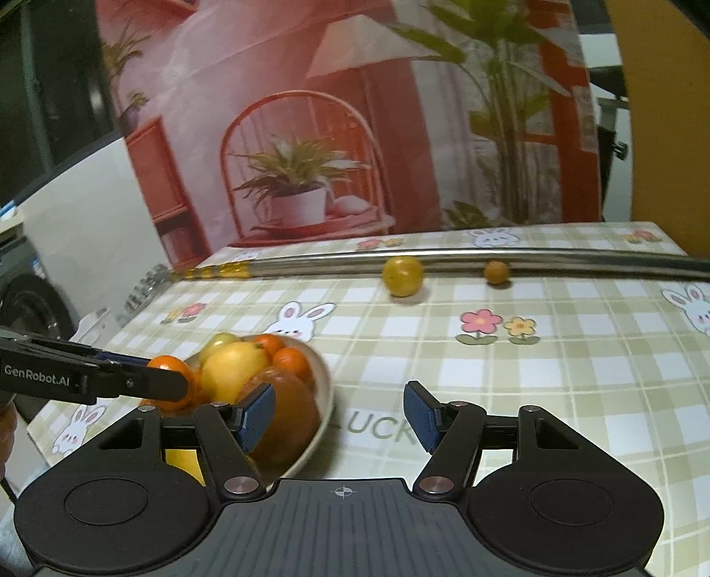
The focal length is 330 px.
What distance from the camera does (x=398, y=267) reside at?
1.187ft

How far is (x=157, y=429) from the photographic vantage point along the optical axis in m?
0.071

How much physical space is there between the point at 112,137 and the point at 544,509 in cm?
165.7

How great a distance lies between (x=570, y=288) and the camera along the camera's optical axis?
0.304m

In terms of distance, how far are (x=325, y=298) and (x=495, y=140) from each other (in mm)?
513

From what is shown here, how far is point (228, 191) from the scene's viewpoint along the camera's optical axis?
0.811 meters

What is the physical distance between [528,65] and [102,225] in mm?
1614

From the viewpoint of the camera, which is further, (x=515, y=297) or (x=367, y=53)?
(x=367, y=53)

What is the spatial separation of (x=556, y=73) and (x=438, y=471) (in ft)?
2.560

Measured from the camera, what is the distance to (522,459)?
0.198ft

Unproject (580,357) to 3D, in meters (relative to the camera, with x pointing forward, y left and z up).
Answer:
(0.224, -0.199, -0.040)

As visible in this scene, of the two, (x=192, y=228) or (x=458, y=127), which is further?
(x=192, y=228)

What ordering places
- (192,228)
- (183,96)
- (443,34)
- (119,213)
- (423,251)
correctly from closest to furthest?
(423,251)
(443,34)
(183,96)
(192,228)
(119,213)

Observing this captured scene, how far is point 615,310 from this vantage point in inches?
9.93

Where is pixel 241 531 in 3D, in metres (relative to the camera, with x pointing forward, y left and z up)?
(0.044, 0.017, -0.037)

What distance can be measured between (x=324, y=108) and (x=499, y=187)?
1.392 feet

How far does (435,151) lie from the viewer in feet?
2.092

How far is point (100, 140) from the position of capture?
1044 millimetres

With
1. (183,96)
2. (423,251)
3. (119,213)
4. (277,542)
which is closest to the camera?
(277,542)

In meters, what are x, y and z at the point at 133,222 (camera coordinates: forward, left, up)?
(1.204, 0.919, 0.384)

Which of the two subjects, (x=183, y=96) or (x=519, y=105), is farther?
(x=183, y=96)

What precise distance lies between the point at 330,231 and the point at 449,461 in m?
0.783

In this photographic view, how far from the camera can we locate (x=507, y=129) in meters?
0.558
